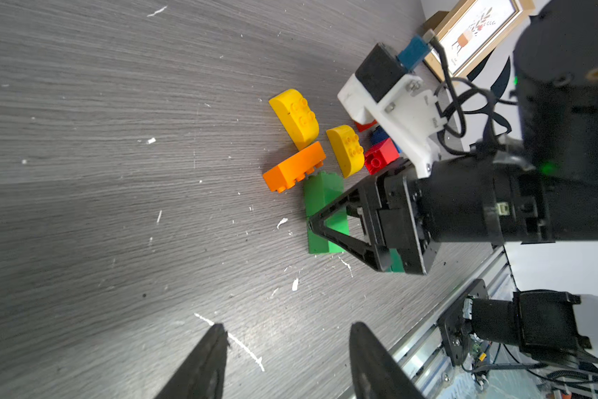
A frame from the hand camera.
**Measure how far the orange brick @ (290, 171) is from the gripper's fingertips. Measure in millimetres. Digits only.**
156

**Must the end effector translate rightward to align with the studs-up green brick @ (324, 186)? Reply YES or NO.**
YES

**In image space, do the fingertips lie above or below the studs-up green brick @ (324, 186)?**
below

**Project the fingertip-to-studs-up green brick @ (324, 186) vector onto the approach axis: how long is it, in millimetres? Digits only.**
162

